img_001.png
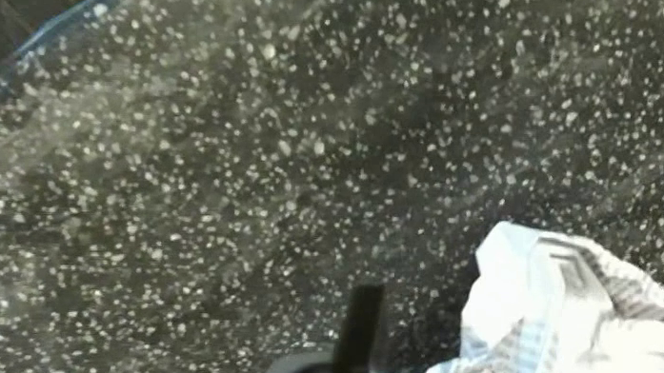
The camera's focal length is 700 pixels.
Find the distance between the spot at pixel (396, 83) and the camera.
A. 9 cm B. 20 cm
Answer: B
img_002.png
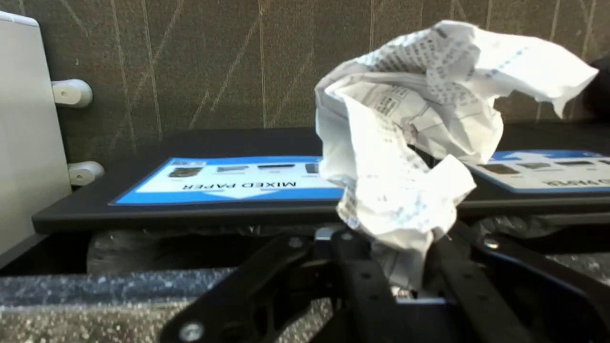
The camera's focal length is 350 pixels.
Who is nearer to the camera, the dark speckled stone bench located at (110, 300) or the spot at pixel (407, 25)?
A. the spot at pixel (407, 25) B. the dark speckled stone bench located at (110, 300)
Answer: B
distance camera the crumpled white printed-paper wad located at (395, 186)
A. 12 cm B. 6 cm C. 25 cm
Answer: A
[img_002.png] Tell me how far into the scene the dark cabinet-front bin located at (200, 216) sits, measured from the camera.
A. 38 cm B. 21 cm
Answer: A
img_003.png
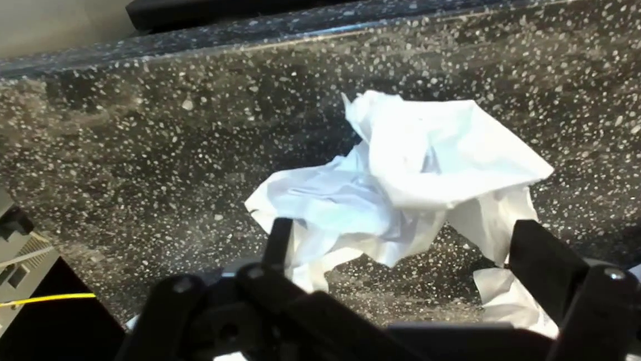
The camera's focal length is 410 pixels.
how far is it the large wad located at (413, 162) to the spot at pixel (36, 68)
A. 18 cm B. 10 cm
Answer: A
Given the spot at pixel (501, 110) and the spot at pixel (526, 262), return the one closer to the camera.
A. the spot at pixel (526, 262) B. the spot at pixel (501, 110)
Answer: A
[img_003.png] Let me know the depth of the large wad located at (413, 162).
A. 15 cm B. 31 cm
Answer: A
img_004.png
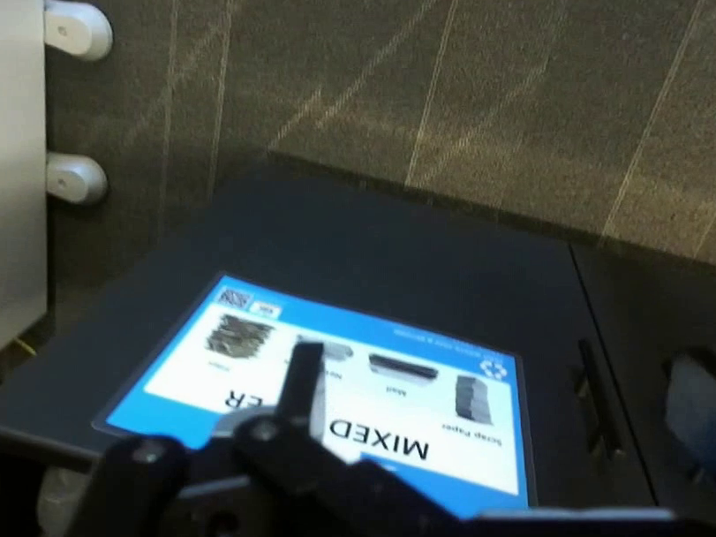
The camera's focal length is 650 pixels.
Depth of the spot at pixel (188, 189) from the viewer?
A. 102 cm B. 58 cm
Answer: A
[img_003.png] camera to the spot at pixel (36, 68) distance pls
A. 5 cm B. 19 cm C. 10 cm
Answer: B
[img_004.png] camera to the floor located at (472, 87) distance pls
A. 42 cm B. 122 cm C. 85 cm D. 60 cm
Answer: C
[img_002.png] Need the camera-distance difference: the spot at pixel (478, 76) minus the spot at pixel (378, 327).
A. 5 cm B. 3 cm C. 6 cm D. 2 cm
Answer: A
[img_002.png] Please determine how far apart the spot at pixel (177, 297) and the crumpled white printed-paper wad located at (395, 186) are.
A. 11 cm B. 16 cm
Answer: B
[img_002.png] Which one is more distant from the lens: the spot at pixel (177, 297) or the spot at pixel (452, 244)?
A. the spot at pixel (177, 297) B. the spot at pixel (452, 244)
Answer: A
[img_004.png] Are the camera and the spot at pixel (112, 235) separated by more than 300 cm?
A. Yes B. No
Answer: B
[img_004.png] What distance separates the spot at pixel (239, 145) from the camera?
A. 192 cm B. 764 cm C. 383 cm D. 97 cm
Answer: D
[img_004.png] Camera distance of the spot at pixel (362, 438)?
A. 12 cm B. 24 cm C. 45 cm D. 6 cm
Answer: C
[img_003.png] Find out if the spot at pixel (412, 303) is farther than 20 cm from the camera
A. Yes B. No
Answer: A
